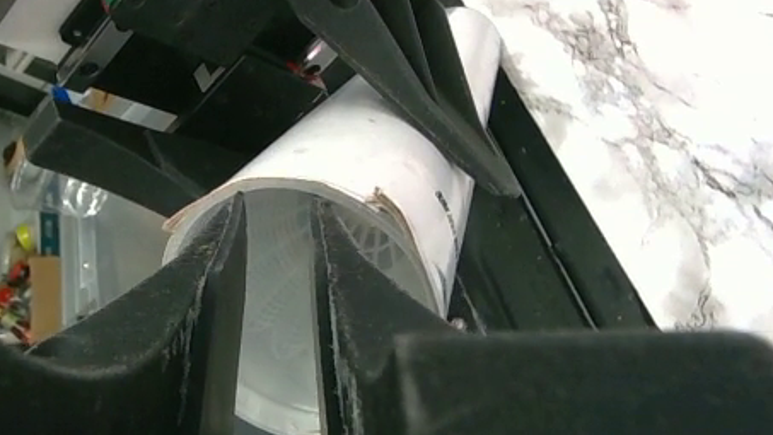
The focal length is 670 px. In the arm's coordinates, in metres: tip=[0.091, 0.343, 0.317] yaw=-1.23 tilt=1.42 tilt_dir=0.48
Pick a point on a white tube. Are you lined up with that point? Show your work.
White tube: pixel (352, 154)
Going straight down, the gripper lands at: (696, 371)
Gap right in the image ~ 0.012 m (as if seen from straight overhead; perspective puts the point's pixel left of the landing spot)
Gap up in the image ~ 0.018 m
Image right, in the arm's axes = (cos(yaw), sin(yaw)) = (cos(-1.23), sin(-1.23)) = (0.334, -0.942)
Image up, in the arm's axes = (-sin(yaw), cos(yaw)) = (0.942, 0.334)
Move = gap right * image right + gap up * image up = 0.012 * (0.334, -0.942) + 0.018 * (0.942, 0.334) = (0.021, -0.005) m
Target = tip + move = (0.091, 0.343) + (0.021, -0.005) = (0.112, 0.338) m
Length of the move = sqrt(0.021**2 + (-0.005)**2) = 0.022 m
Lined up (within 0.02 m)? 0.022 >= 0.02, so no
